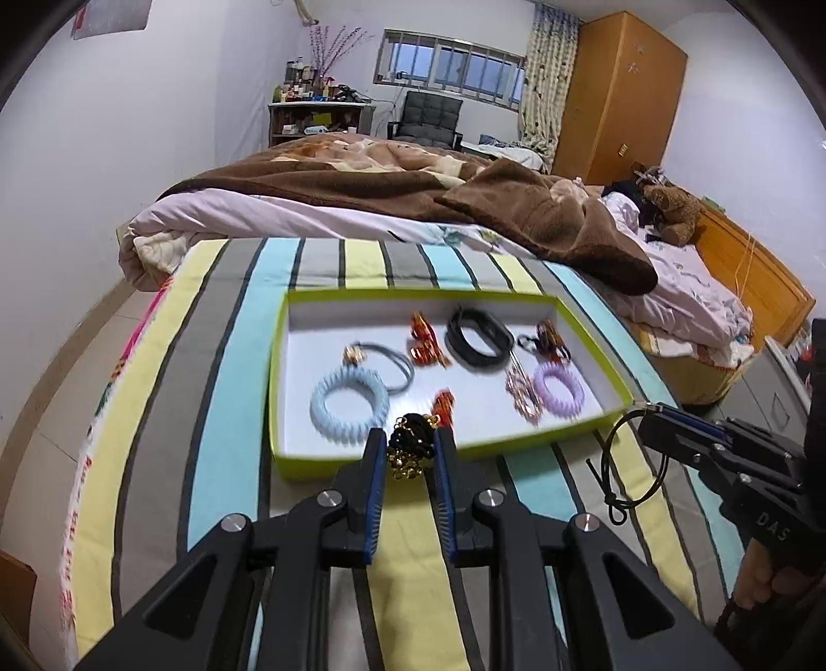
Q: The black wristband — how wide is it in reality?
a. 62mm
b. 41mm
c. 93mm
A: a.
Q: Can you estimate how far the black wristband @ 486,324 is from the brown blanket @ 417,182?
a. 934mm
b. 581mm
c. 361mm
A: b.
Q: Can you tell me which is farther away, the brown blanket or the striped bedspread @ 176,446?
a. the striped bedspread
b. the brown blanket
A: b.
